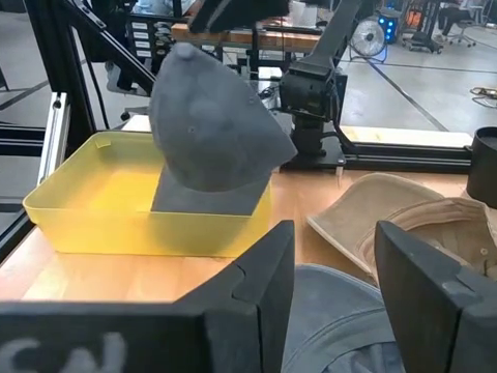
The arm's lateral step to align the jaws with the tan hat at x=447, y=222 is 17 cm to the right.
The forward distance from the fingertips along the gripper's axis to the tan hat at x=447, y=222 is 28 cm.
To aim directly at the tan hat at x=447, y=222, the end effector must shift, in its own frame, down.
